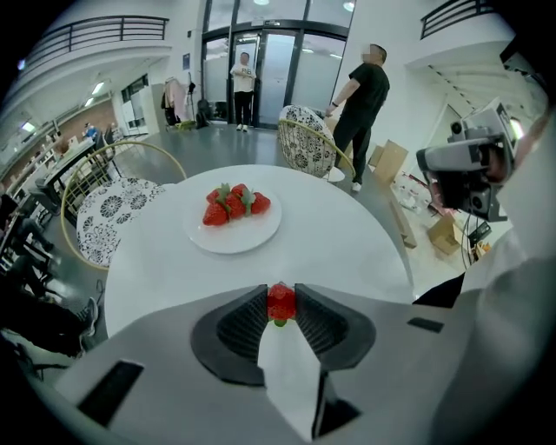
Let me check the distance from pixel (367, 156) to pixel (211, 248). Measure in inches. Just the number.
138.0
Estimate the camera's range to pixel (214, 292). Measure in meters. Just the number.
0.126
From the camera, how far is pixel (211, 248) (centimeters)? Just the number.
15.4
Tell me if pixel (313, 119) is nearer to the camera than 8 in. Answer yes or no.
No
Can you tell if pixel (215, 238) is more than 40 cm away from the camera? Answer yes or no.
No
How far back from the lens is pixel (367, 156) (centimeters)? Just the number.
251.2
